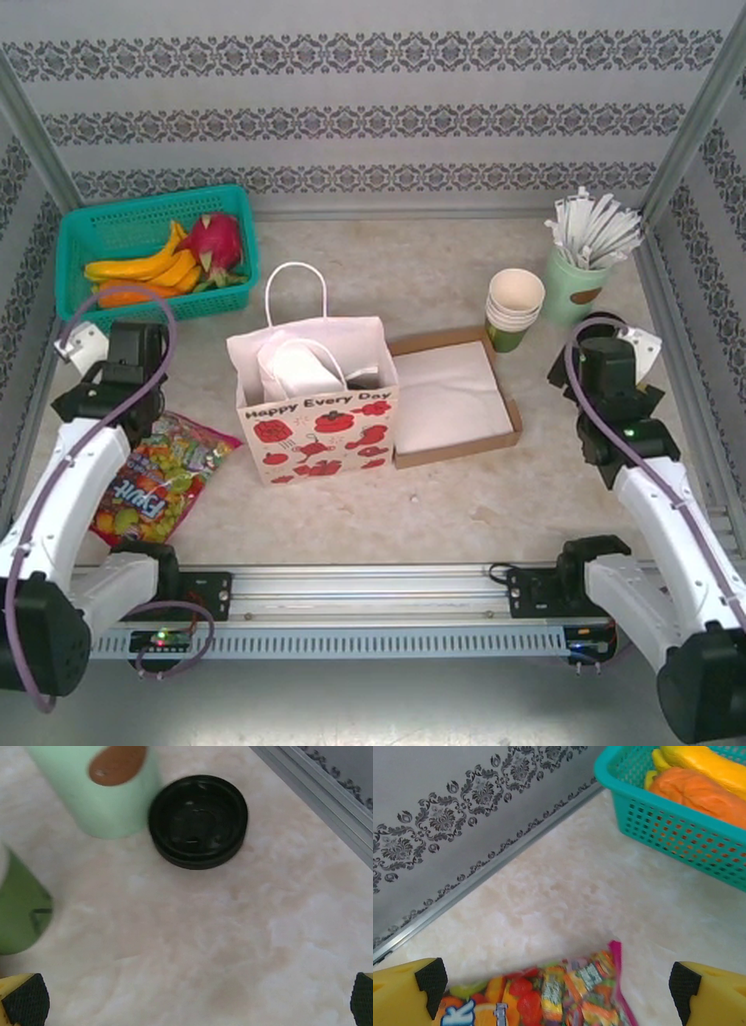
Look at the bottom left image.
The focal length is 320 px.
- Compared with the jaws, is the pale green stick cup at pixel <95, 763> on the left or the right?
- left
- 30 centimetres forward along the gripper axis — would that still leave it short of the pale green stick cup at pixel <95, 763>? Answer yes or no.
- no
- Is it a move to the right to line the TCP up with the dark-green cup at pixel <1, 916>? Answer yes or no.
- no
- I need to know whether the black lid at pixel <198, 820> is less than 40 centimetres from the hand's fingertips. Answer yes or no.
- yes
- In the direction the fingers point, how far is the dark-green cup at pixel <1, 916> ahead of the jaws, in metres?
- around 0.111 metres
